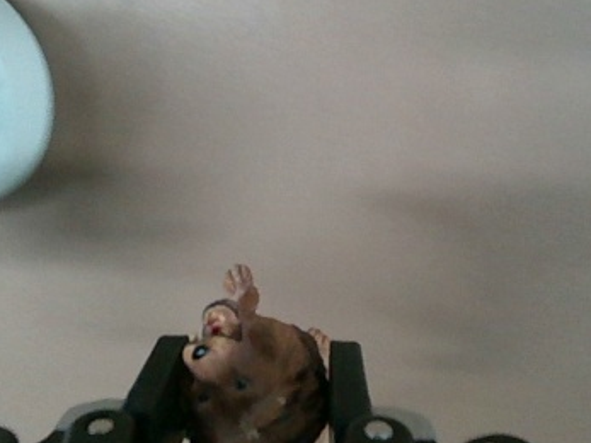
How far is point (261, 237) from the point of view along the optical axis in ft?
1.03

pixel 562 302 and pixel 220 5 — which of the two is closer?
pixel 220 5

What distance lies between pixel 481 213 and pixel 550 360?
0.08 m

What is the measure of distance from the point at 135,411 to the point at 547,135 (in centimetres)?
21.9

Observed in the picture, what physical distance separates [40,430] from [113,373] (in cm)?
5.7

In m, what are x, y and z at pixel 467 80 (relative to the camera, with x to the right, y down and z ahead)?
(0.074, -0.060, 0.278)

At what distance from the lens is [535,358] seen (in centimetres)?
31.8

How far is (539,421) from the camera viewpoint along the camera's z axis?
0.33m

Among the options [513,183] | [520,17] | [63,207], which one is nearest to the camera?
[520,17]

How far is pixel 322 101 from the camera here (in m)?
0.29

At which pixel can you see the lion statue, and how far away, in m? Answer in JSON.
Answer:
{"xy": [251, 384], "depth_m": 0.132}

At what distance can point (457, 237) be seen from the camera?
11.89 inches

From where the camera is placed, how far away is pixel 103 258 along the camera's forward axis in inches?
12.84

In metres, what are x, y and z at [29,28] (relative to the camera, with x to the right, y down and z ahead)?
(-0.120, -0.087, 0.291)

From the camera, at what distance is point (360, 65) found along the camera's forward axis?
0.28 metres

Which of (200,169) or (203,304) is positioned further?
(203,304)

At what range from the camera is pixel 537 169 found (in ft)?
0.94

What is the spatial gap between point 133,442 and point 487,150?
21.4 cm
